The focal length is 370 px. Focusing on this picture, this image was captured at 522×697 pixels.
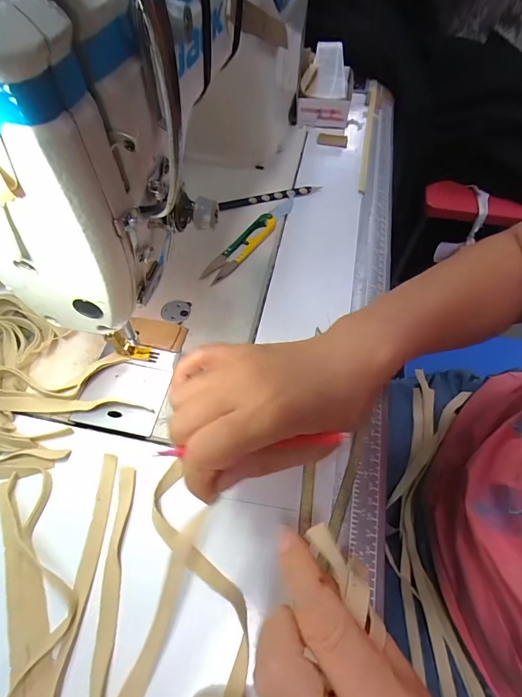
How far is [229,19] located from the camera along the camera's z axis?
0.755 feet

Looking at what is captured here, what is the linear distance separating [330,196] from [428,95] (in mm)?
554

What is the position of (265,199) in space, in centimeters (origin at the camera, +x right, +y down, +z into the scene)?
(0.5, -16.1, 40.2)

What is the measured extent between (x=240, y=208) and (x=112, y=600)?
35.9 cm

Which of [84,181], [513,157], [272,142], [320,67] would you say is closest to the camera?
[84,181]

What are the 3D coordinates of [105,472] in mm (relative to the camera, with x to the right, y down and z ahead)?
(-105, 83, 251)

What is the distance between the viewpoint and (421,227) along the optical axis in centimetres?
94.6

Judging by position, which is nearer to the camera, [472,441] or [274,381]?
[274,381]

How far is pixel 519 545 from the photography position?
0.814ft

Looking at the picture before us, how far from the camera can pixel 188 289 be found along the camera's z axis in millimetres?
341

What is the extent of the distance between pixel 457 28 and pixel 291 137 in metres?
1.002

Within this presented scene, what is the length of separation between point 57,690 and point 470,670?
314 millimetres

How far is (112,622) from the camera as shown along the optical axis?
8.36 inches

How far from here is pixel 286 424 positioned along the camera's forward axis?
18.1 centimetres

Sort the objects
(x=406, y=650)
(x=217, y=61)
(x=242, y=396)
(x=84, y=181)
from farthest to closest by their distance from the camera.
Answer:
(x=406, y=650), (x=217, y=61), (x=242, y=396), (x=84, y=181)

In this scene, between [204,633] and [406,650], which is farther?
[406,650]

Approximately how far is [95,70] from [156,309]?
0.203 metres

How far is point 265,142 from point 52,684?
0.485 m

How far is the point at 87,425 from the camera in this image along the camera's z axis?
0.893 feet

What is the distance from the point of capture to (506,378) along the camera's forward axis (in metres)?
0.414

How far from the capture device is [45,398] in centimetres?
27.5

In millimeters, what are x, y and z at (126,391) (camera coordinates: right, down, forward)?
(-105, 33, 289)

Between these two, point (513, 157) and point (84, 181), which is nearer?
point (84, 181)
